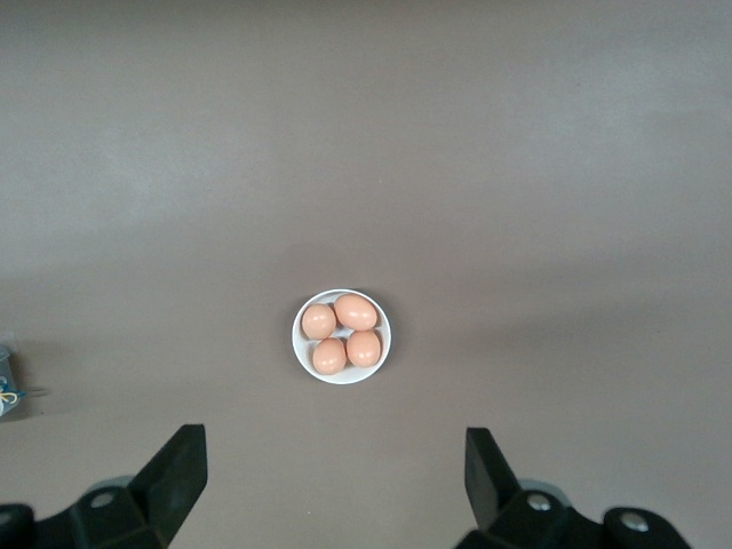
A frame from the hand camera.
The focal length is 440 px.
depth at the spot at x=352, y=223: 55.8 centimeters
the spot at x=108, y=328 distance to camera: 57.6 centimeters
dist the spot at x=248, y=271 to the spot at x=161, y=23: 31.0 centimeters
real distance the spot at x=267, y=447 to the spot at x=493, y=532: 57.0 centimeters
